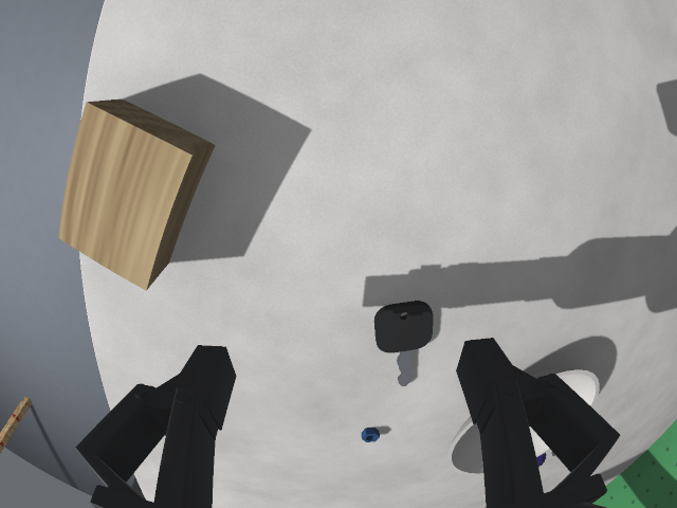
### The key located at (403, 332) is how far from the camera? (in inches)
Roughly 5.7 inches.

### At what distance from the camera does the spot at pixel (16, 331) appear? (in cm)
Roughly 133.8 centimetres.

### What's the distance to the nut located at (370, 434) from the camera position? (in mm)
Roughly 175 millimetres.

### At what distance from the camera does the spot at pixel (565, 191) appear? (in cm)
Roughly 11.9 centimetres.

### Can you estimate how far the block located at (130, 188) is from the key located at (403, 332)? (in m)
Roughly 0.123 metres.

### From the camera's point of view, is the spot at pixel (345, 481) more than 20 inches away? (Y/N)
N.

